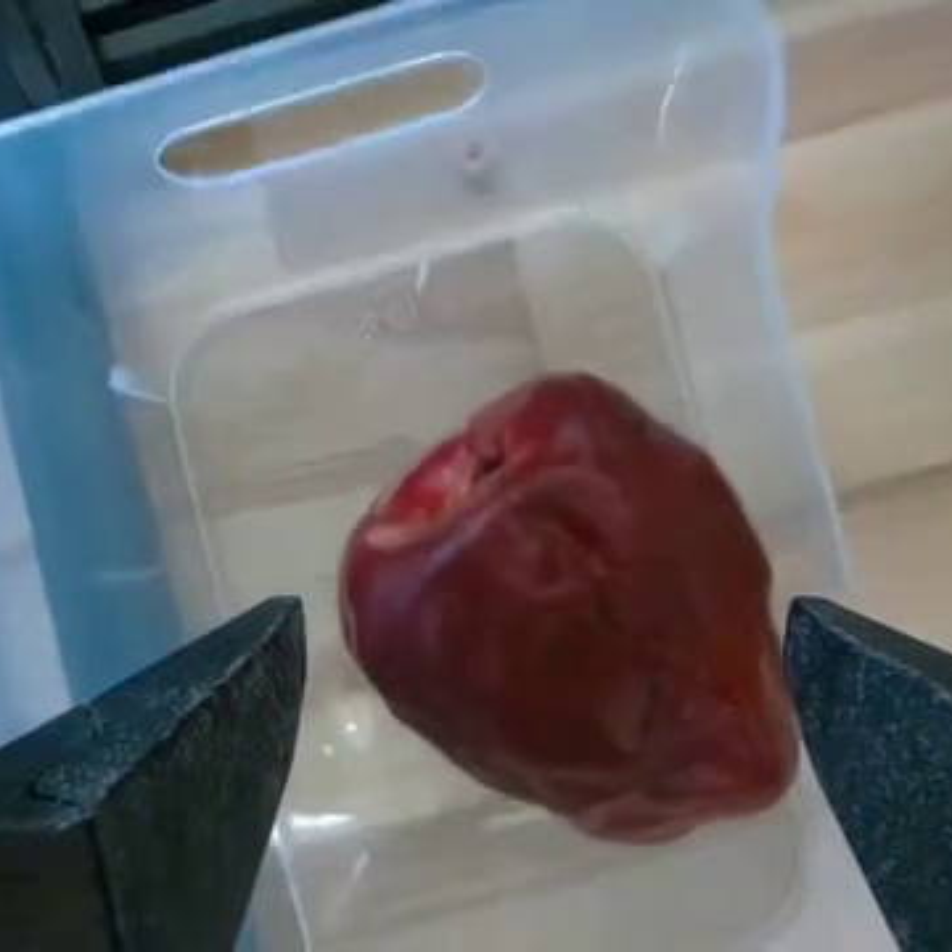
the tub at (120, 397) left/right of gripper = left
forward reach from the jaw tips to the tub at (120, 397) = 10.7 cm
